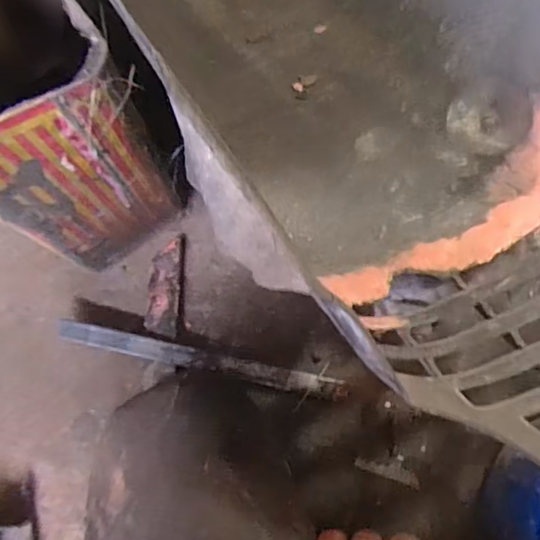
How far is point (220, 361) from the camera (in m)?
0.461
